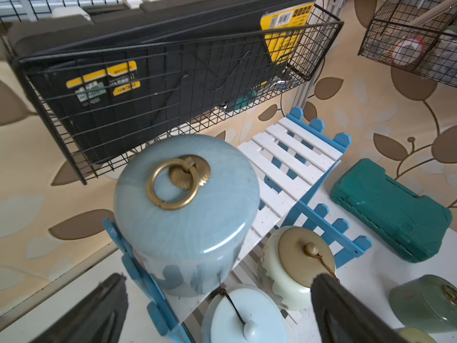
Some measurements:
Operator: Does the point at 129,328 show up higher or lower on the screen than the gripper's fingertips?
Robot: lower
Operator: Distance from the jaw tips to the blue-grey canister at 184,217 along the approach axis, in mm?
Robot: 8mm
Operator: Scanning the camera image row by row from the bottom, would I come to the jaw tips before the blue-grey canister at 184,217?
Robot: yes
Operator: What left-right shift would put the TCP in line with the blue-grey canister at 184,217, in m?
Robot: left by 0.017m
